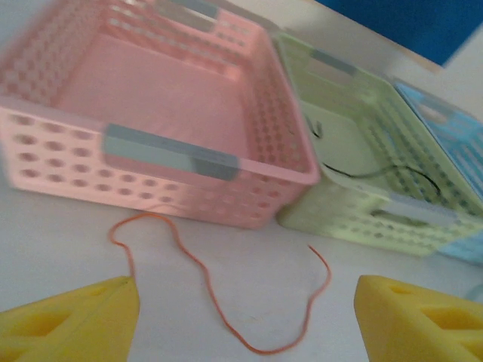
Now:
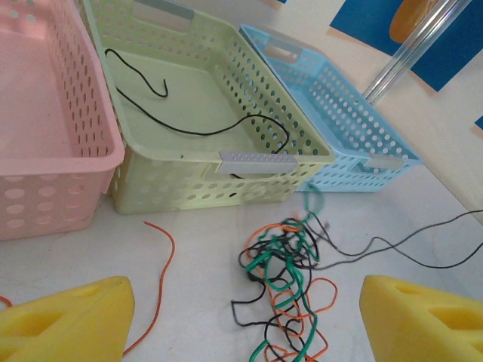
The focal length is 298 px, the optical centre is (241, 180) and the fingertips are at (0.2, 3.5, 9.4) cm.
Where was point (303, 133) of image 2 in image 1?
[458, 193]
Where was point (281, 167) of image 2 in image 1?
[439, 219]
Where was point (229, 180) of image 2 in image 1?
[383, 220]
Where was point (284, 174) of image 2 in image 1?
[436, 228]
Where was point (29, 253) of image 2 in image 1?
[219, 236]
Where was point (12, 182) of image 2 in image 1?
[240, 175]
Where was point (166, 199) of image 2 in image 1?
[322, 223]
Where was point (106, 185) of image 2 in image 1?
[294, 197]
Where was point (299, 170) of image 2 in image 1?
[452, 228]
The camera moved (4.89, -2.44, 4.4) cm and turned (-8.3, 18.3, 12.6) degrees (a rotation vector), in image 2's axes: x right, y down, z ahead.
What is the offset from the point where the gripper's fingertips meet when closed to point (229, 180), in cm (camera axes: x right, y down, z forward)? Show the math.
Match in image 1: (383, 220)
Lens distortion: small
Corrected for the turn = (383, 220) rotated by (8.3, -18.3, -12.6) degrees = (279, 156)
Disparity in x = 279 - 229 = 50 px
Pixels from centre = 279 - 241 = 38 px
Depth = (focal length × move right - pixels from centre × move ahead) / disparity = (298 × 4.89 - 38 × 4.4) / 50 = (1457.22 - 167.2) / 50 = 1290.02 / 50 = 25.8 cm
Right of the camera = (x - centre x) × depth / focal length = (229 - 241) × 25.8 / 298 = -1.0 cm
Down from the camera = (y - centre y) × depth / focal length = (180 - 180) × 25.8 / 298 = 0.0 cm
From the fingertips = (right, down, depth) - fingertips = (-1.0, 0.0, 25.8) - (0.2, 3.5, 9.4) = (-1.2, -3.5, 16.4) cm
Between the fingers? no
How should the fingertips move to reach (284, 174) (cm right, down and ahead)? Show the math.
Match in image 1: (436, 228)
Lens distortion: small
Corrected for the turn = (436, 228) rotated by (8.3, -18.3, -12.6) degrees = (321, 153)
Disparity in x = 321 - 284 = 37 px
Pixels from centre = 321 - 241 = 80 px
Depth = (focal length × move right - pixels from centre × move ahead) / disparity = (298 × 4.89 - 80 × 4.4) / 37 = (1457.22 - 352) / 37 = 1105.22 / 37 = 29.9 cm
Right of the camera = (x - centre x) × depth / focal length = (284 - 241) × 29.9 / 298 = 4.3 cm
Down from the camera = (y - centre y) × depth / focal length = (174 - 180) × 29.9 / 298 = -0.6 cm
From the fingertips = (right, down, depth) - fingertips = (4.3, -0.6, 29.9) - (0.2, 3.5, 9.4) = (4.1, -4.1, 20.5) cm
Between the fingers? no
